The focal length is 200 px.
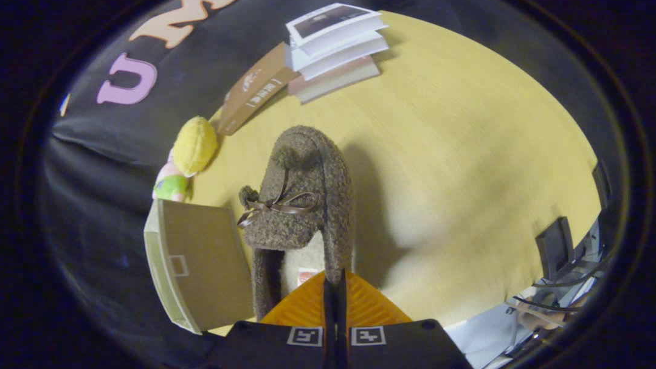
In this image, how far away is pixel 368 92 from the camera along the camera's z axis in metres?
0.31

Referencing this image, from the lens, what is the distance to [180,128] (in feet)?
2.47

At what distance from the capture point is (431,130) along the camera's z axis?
0.24 metres

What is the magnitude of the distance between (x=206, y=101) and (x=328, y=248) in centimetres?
93.5

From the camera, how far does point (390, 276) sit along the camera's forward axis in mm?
219

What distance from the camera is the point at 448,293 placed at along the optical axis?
178 millimetres

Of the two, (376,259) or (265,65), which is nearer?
(376,259)

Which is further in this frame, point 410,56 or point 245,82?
point 245,82

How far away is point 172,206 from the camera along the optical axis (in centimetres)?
28.5

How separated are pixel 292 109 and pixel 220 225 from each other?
1.031 ft

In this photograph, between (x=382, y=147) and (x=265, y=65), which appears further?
(x=265, y=65)

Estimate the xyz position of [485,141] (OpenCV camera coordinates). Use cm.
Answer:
(21.1, -7.3, 20.3)

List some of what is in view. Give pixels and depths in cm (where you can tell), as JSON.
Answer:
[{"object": "pale yellow wooden tabletop", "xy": [462, 154], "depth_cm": 21.6}, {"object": "ribbon bow", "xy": [292, 210]}]

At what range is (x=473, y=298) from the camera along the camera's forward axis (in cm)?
15.9

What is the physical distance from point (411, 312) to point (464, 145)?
10.40 inches

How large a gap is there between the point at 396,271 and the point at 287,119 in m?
0.37

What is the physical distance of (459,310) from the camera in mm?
161

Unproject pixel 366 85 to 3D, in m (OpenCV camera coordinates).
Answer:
(0.066, -0.208, 0.317)
